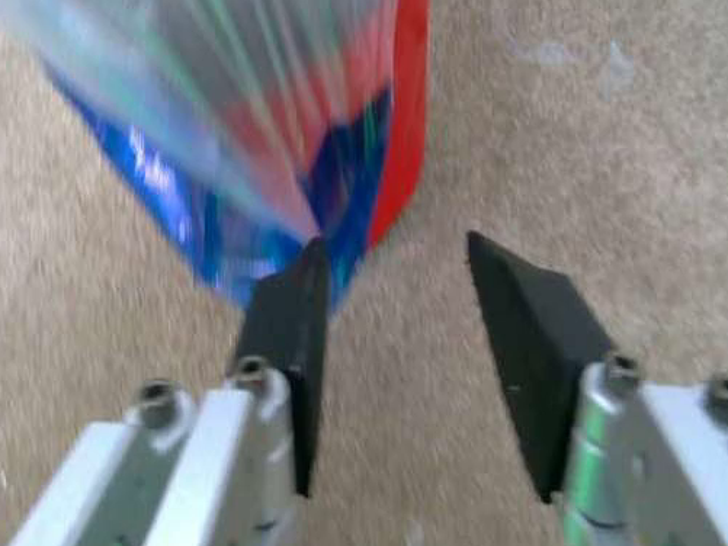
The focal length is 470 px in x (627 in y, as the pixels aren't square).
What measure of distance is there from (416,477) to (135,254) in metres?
0.26

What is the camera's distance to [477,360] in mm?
302

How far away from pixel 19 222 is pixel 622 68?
51.6 centimetres

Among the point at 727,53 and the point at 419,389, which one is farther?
the point at 727,53

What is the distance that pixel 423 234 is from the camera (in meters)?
0.34

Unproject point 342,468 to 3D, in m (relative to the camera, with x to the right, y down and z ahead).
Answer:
(-0.014, 0.091, 0.293)

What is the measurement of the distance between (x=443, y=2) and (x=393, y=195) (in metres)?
0.17

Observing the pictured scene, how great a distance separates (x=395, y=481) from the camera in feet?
0.94

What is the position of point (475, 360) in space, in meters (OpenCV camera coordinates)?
(0.071, 0.042, 0.302)

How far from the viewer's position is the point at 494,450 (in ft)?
0.93

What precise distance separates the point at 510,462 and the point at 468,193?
143mm

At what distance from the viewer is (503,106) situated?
36.5 cm

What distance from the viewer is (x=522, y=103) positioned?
14.31 inches

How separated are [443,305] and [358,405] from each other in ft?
0.25

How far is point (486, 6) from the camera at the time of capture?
404mm

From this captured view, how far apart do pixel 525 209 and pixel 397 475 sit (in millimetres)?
163

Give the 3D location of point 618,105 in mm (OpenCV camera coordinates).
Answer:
(186, -92, 349)

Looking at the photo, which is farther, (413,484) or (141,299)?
(141,299)

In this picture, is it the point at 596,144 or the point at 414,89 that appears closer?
the point at 414,89

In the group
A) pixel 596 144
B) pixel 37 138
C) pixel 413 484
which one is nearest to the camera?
pixel 413 484

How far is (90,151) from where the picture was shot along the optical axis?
429 millimetres

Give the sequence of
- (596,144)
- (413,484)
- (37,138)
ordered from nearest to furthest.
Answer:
(413,484)
(596,144)
(37,138)

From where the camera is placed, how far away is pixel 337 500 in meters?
0.29
